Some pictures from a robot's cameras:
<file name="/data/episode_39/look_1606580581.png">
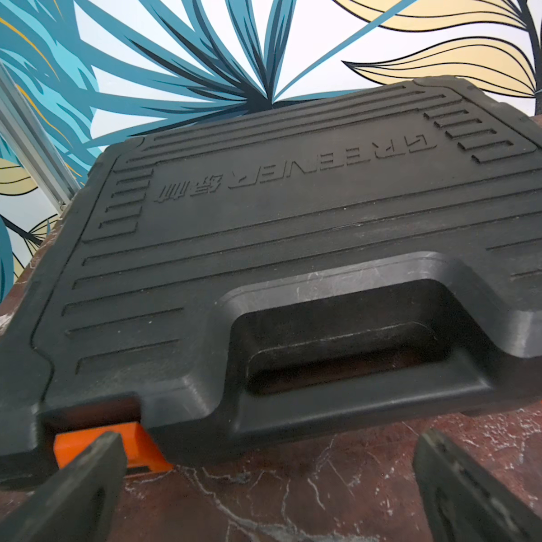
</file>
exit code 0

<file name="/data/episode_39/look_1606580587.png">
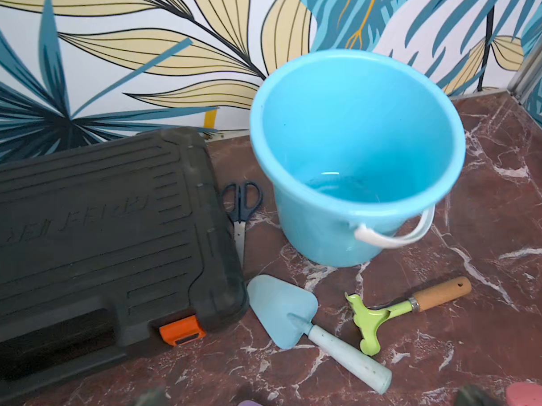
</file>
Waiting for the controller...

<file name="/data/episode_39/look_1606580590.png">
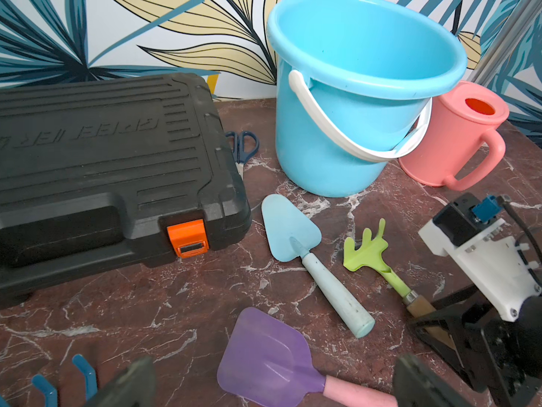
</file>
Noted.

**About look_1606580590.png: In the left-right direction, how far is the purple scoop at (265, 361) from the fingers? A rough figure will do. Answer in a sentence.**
The side offset from the fingertips to the purple scoop at (265, 361) works out to 9 millimetres to the left.

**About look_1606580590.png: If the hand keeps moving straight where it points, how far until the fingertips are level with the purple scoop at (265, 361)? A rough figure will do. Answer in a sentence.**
In the gripper's forward direction, the gap from the tips to the purple scoop at (265, 361) measures 103 millimetres.

